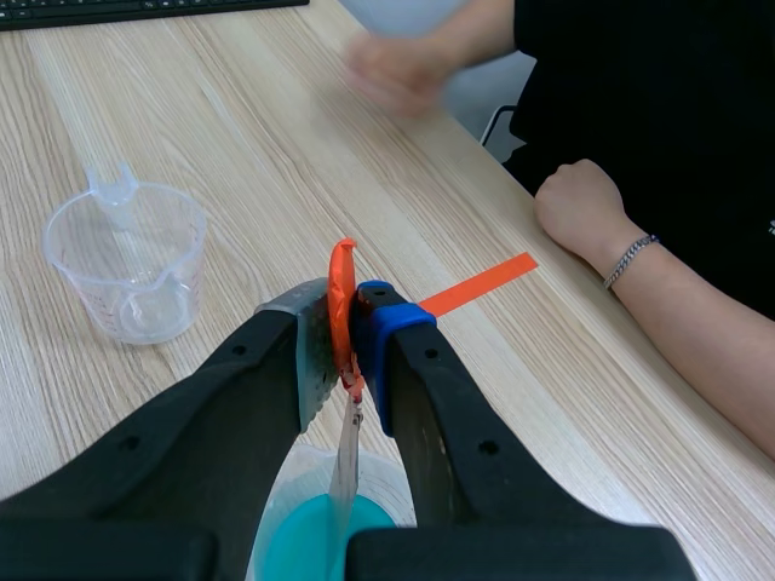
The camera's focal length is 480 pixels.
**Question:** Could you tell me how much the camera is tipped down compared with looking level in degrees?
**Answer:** 55

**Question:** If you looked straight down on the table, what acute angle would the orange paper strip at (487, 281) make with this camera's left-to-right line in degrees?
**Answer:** 33

